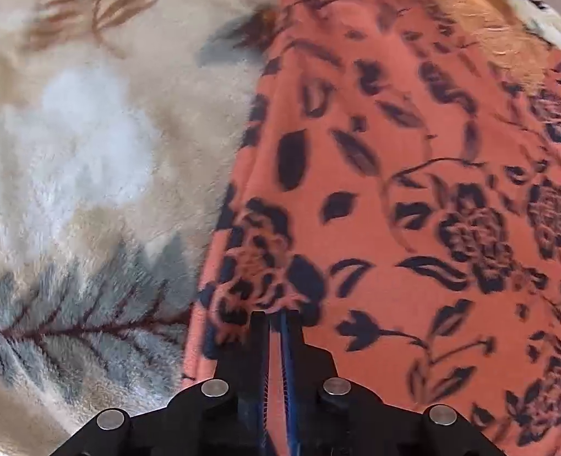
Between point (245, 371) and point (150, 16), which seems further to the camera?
point (150, 16)

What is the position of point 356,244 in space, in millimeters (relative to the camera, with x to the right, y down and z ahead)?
(34, 7, 149)

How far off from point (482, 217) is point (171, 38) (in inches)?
8.48

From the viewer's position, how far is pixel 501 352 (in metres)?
0.160

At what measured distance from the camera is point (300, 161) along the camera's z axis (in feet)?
0.486

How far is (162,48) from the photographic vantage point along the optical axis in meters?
0.165

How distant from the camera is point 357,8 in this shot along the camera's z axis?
18.3 centimetres

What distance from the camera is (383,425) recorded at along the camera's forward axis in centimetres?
6.4

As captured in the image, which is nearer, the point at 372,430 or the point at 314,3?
the point at 372,430

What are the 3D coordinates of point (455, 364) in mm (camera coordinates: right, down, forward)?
(90, 70, 149)

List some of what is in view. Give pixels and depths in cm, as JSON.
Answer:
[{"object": "cream leaf-patterned fleece blanket", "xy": [49, 164], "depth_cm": 13.4}]

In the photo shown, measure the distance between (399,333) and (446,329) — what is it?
0.031 m

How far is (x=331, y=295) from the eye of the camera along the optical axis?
0.140 m

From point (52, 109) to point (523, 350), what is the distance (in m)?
0.308

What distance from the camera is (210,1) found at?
0.181 meters

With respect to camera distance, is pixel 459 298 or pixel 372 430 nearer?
pixel 372 430

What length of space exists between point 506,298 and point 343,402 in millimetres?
160

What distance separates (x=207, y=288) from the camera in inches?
4.73
